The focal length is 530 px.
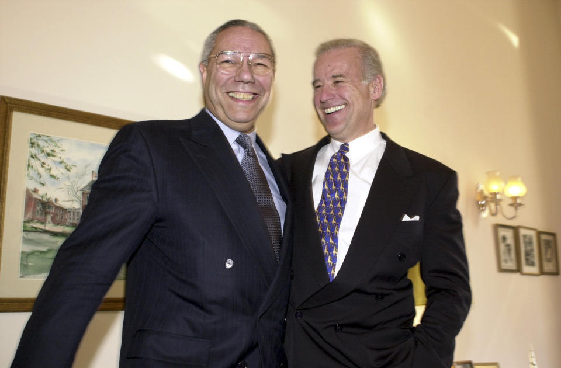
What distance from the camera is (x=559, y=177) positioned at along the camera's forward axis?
650 centimetres

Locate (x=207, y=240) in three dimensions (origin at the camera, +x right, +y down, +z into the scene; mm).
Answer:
(-207, 159, 1511)

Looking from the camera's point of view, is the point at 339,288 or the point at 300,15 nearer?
the point at 339,288

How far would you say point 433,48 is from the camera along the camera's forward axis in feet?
16.8

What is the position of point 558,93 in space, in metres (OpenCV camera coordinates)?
(3.58, -1.17, 6.88)

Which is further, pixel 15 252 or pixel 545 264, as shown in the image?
pixel 545 264

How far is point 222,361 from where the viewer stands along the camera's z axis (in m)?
1.45

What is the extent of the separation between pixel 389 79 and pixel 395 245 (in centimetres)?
278

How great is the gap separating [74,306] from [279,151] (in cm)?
239

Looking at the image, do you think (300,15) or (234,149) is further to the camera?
(300,15)

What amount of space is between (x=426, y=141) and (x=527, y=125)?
217cm

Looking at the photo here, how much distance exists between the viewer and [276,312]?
1.66 metres

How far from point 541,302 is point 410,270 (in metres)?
2.69

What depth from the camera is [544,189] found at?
20.3 ft

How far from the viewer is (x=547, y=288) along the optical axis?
5.85 meters

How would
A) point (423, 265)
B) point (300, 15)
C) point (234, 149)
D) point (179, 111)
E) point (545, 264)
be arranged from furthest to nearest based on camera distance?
1. point (545, 264)
2. point (300, 15)
3. point (179, 111)
4. point (423, 265)
5. point (234, 149)

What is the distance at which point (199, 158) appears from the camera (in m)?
1.65

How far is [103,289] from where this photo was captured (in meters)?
1.31

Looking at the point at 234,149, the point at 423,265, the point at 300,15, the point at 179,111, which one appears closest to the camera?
the point at 234,149

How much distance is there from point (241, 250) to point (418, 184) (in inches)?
39.0

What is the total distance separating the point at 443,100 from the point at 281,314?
392 centimetres

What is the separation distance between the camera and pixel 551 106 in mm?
6629

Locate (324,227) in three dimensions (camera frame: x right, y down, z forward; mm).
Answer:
(177, 175, 2148)
